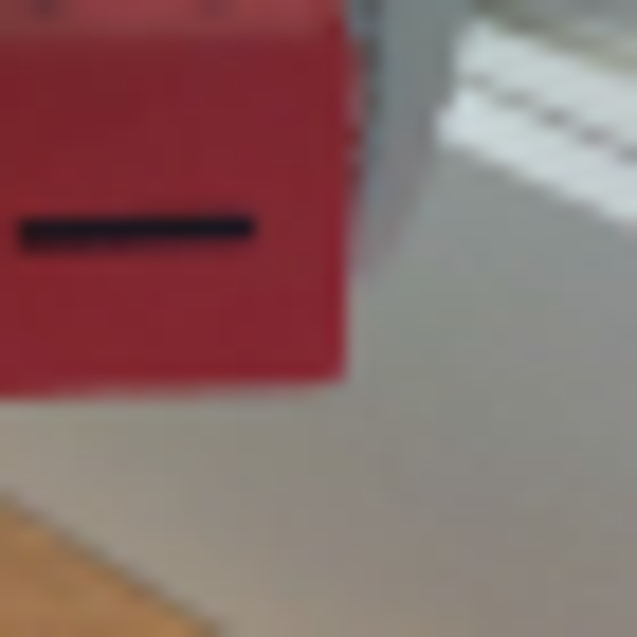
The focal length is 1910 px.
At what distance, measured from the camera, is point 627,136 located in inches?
11.28

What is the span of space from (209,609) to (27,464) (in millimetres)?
59

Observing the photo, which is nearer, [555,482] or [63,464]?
[555,482]

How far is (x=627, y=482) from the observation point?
331 mm

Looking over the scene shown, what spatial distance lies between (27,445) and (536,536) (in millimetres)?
162

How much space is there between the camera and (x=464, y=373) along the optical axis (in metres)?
0.336

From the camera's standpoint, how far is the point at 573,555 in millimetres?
361

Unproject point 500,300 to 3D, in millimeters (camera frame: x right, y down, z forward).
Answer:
(29, -3, 313)

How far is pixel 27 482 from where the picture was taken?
0.501m

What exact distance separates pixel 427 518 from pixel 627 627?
0.043 metres

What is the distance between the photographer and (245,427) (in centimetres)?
40.1

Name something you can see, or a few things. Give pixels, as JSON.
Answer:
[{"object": "pink block", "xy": [154, 154]}]

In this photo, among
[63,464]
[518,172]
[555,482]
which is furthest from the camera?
[63,464]

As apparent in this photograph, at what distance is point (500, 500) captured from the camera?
1.185ft

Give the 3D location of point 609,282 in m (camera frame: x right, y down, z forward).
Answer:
(0.044, -0.006, 0.292)

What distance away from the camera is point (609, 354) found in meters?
0.307
